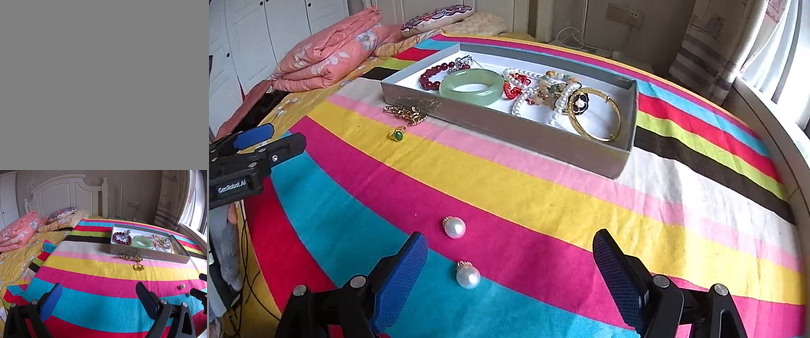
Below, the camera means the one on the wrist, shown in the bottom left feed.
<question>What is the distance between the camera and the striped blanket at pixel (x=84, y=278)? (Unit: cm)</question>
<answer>approx. 17.9 cm</answer>
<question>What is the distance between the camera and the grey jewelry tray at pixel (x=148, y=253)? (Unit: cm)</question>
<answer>approx. 22.0 cm</answer>
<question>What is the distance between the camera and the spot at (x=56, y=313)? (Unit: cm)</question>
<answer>approx. 11.3 cm</answer>
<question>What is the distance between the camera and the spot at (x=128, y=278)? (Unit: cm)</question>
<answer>approx. 18.2 cm</answer>
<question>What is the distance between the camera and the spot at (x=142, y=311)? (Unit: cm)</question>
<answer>approx. 12.2 cm</answer>
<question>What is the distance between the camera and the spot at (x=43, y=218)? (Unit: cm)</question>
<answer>approx. 102.3 cm</answer>
